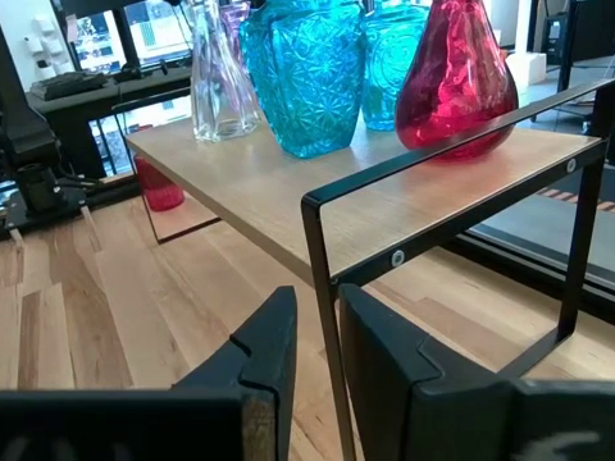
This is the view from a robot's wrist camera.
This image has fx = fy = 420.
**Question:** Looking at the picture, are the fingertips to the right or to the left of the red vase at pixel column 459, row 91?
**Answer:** left

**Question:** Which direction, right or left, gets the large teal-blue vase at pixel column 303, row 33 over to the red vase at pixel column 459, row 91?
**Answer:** right

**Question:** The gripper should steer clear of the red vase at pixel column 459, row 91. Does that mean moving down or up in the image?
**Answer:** down

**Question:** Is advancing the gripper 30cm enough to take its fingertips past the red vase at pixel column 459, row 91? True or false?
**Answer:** True.

